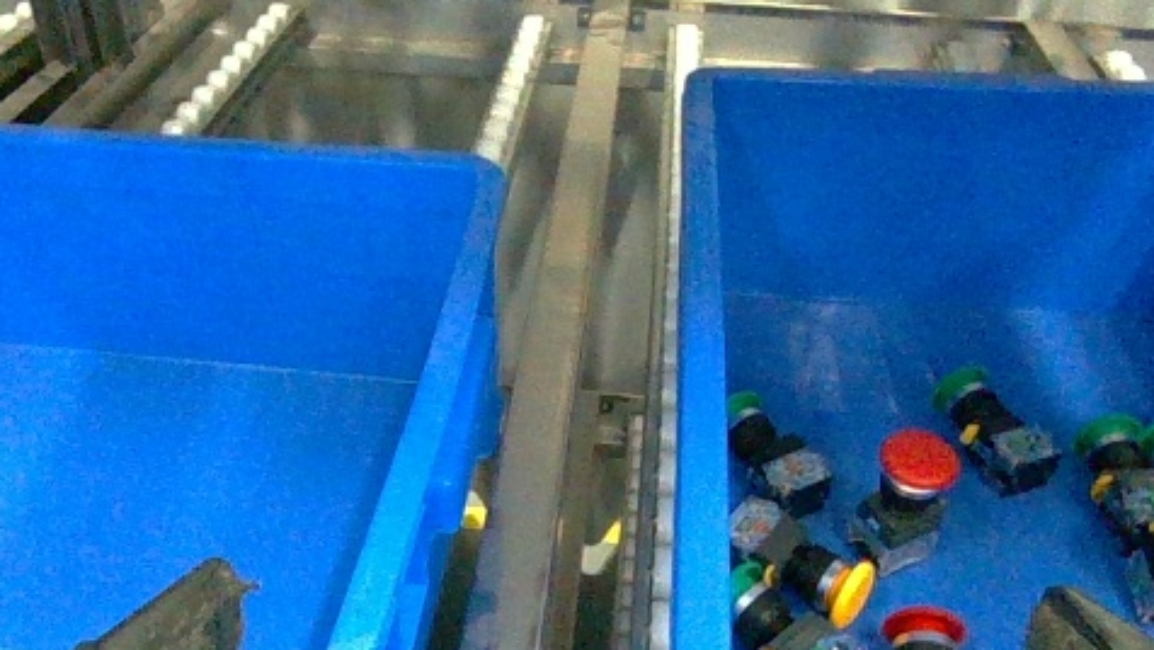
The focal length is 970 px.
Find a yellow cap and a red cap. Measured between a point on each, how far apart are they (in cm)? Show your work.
Yellow cap: at (849, 588), depth ≈ 48.4 cm
Red cap: at (917, 459), depth ≈ 51.1 cm
Offset in the image plane ≈ 7.7 cm
Depth offset = 51.1 - 48.4 = 2.7 cm
Straight-line distance = √(offset in the image plane² + depth offset²) = √(7.7² + 2.7²) = 8.2 cm
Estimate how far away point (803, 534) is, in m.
0.522
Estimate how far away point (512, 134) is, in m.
0.853
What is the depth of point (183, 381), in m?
0.635
